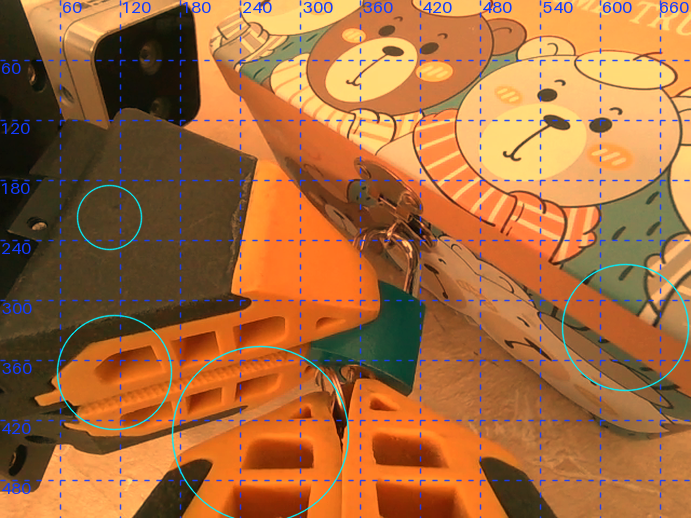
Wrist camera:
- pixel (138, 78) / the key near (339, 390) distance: 0.102 meters
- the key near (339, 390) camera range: 0.088 meters
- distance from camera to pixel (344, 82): 0.111 meters
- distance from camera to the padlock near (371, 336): 0.093 meters
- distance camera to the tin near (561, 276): 0.078 meters
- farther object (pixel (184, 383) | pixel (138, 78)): pixel (138, 78)
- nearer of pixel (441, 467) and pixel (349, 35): pixel (441, 467)
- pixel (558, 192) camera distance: 0.081 meters
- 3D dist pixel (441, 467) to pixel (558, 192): 0.054 meters
